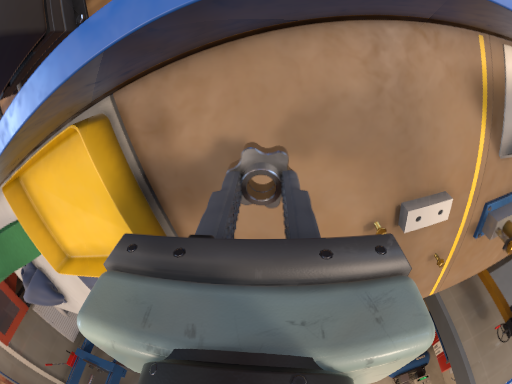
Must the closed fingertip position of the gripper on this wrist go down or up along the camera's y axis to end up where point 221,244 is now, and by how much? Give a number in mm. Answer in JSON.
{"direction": "down", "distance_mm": 25}

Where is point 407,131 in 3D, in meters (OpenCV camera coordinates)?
(0.184, -0.074, 0.218)

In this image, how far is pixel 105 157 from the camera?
215 millimetres

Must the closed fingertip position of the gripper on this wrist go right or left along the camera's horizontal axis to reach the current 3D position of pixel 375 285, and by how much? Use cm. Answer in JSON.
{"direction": "right", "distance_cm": 3.1}

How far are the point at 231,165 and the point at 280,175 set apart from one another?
1.53 inches

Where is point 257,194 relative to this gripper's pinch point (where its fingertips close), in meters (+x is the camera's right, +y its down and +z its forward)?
(-0.003, 0.009, 0.004)

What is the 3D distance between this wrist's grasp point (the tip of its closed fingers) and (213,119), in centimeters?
11.0

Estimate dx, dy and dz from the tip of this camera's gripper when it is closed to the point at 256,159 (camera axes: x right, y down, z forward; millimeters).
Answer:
(-4, -16, -6)

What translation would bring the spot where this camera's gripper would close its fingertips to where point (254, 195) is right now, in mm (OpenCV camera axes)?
(-5, 10, 1)

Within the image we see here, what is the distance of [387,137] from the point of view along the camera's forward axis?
225 millimetres

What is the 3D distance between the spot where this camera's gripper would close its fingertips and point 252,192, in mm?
10

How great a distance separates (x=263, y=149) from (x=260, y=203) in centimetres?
4.0

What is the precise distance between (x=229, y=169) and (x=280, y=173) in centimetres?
3.8

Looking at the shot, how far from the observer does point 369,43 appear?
174mm

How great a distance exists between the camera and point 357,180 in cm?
25.6

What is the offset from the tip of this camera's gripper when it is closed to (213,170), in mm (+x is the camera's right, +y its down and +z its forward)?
(-55, -19, 97)

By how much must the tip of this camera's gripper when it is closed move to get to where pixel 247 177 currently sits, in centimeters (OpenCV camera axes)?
(-1.0, -0.3, -1.2)

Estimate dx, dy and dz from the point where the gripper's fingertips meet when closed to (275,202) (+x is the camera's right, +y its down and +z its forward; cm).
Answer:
(1.1, 1.5, 1.2)

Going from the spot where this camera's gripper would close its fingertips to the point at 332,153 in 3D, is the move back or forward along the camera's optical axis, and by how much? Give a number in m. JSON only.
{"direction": "forward", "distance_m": 0.077}

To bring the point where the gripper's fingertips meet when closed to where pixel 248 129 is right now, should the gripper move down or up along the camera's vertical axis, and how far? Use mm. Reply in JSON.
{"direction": "up", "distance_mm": 61}
